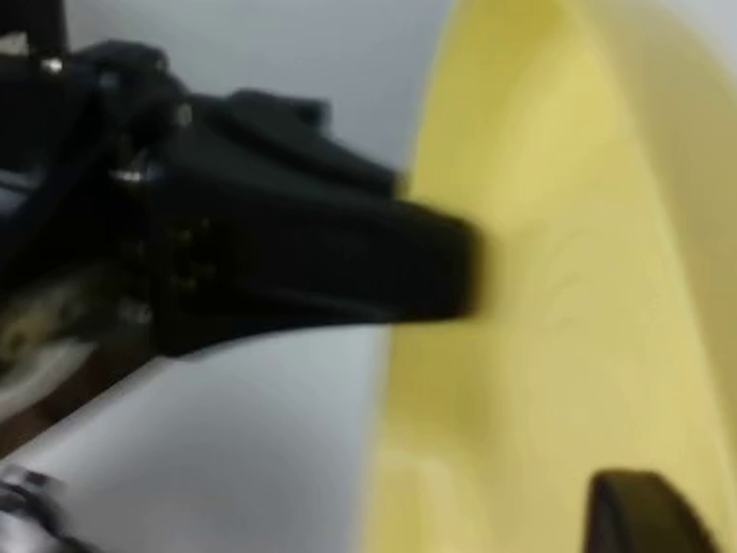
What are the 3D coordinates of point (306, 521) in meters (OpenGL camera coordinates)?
(-0.041, -0.159, -0.762)

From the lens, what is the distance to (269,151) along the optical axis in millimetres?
288

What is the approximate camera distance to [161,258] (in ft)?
0.937

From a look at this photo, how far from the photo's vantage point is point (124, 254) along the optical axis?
29.3 cm

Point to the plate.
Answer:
(585, 331)

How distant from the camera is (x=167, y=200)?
277 mm

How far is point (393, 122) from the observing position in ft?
3.673

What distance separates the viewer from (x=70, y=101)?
271mm

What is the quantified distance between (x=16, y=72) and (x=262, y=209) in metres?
0.068

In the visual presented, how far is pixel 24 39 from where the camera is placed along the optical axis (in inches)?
10.79

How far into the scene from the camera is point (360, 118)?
43.60 inches

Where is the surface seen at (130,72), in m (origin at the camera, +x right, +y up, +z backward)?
(-0.058, 0.050, -0.278)
